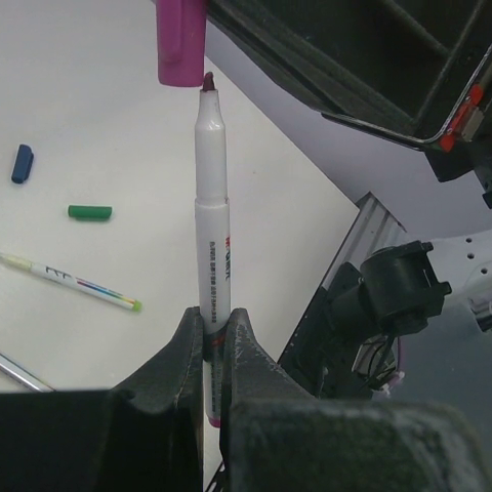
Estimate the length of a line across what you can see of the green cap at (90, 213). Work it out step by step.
Physical span ≈ 4.0 cm
Edge pixels: (68, 212), (111, 214)
Apparent span = √((111 − 68)² + (214 − 212)²) = 43 px
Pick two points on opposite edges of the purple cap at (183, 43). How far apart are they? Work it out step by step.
Physical span ≈ 1.0 cm
Edge pixels: (158, 43), (204, 43)
Apparent span = 204 − 158 = 46 px
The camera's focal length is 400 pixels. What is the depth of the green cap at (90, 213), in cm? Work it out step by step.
Depth = focal length × physical span / apparent span = 400 × 4.0 / 43 = 37.2 cm
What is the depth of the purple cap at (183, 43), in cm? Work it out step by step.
Depth = focal length × physical span / apparent span = 400 × 1.0 / 46 = 8.7 cm
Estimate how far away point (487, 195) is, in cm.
24.7
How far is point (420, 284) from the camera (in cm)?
39.4
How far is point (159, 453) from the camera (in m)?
0.05
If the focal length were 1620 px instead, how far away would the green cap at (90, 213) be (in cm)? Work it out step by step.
Depth = focal length × physical span / apparent span = 1620 × 4.0 / 43 = 150.7 cm
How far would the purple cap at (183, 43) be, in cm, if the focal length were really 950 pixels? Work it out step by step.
Depth = focal length × physical span / apparent span = 950 × 1.0 / 46 = 20.7 cm
